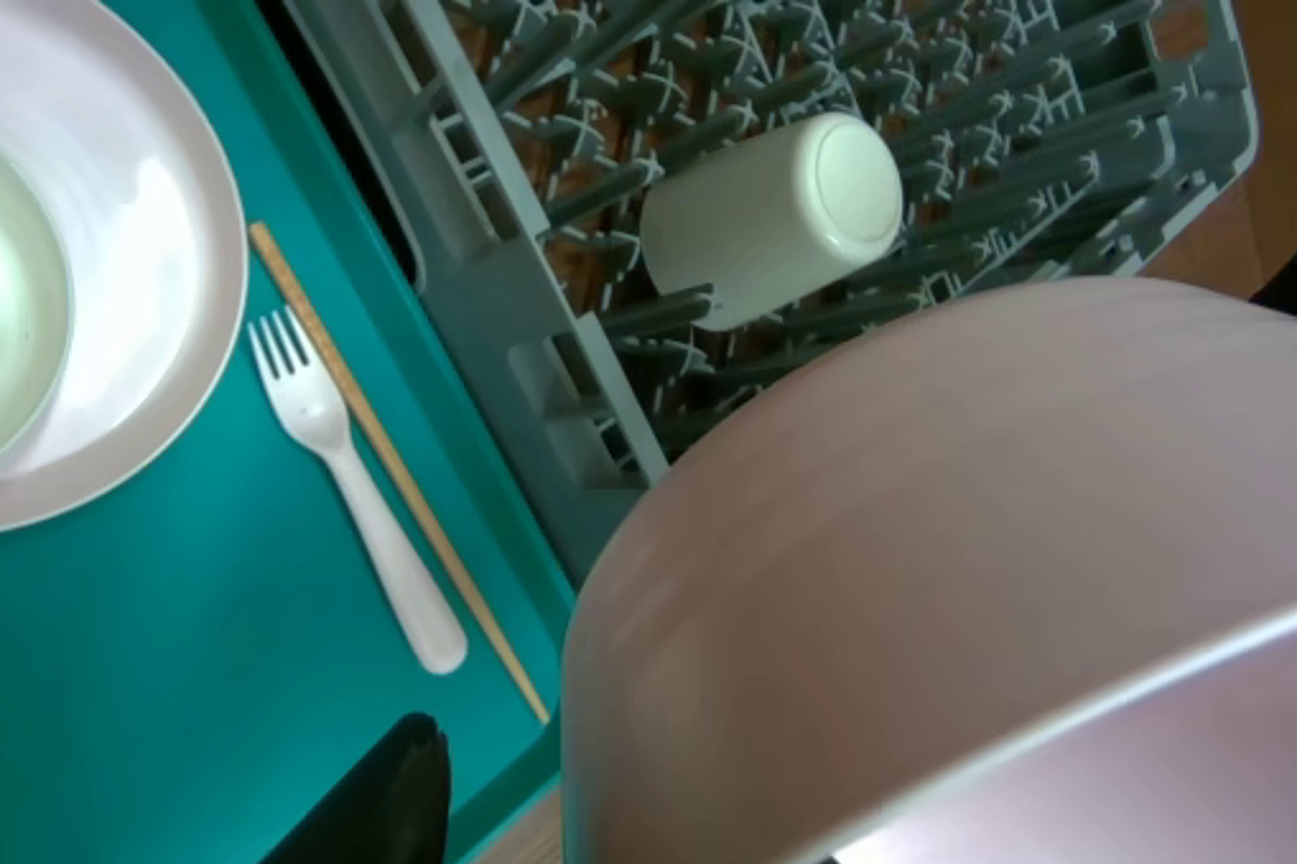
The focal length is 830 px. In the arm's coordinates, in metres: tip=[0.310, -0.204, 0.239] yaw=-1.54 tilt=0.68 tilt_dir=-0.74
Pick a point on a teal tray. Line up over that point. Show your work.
Teal tray: pixel (59, 702)
Spot straight below the gripper: (549, 753)
Error right in the image ≈ -0.057 m
Error up in the image ≈ -0.048 m (measured in the arm's xy plane; from this camera angle, the point appears above the landing spot)
Image right, in the arm's axes = (cos(yaw), sin(yaw)) = (cos(-1.54), sin(-1.54)) = (0.031, -1.000)
Image up, in the arm's axes = (-sin(yaw), cos(yaw)) = (1.000, 0.031)
Move = error right × image right + error up × image up = -0.057 × (0.031, -1.000) + (-0.048) × (1.000, 0.031) = (-0.050, 0.056) m
Goal = tip + move = (0.310, -0.204) + (-0.050, 0.056) = (0.260, -0.148) m
Length of the move = √((-0.050)² + 0.056²) = 0.075 m
Lined up before the move (within 0.02 m)? 0.075 ≥ 0.02, so no
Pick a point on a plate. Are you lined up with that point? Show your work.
Plate: pixel (36, 67)
Spot straight below the gripper: (549, 753)
Error right in the image ≈ -0.066 m
Error up in the image ≈ 0.165 m
Image right, in the arm's axes = (cos(yaw), sin(yaw)) = (cos(-1.54), sin(-1.54)) = (0.031, -1.000)
Image up, in the arm's axes = (-sin(yaw), cos(yaw)) = (1.000, 0.031)
Move = error right × image right + error up × image up = -0.066 × (0.031, -1.000) + 0.165 × (1.000, 0.031) = (0.163, 0.071) m
Goal = tip + move = (0.310, -0.204) + (0.163, 0.071) = (0.473, -0.133) m
Length of the move = √(0.163² + 0.071²) = 0.178 m
Lined up (within 0.02 m)? 0.178 ≥ 0.02, so no
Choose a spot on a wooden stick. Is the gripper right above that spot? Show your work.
Wooden stick: pixel (263, 240)
Spot straight below the gripper: (549, 753)
Error right in the image ≈ 0.008 m (measured in the arm's xy plane; from this camera angle, the point appears left of the landing spot)
Error up in the image ≈ 0.118 m
Image right, in the arm's axes = (cos(yaw), sin(yaw)) = (cos(-1.54), sin(-1.54)) = (0.031, -1.000)
Image up, in the arm's axes = (-sin(yaw), cos(yaw)) = (1.000, 0.031)
Move = error right × image right + error up × image up = 0.008 × (0.031, -1.000) + 0.118 × (1.000, 0.031) = (0.118, -0.004) m
Goal = tip + move = (0.310, -0.204) + (0.118, -0.004) = (0.428, -0.208) m
Length of the move = √(0.118² + (-0.004)²) = 0.118 m
Lined up (within 0.02 m)? 0.118 ≥ 0.02, so no
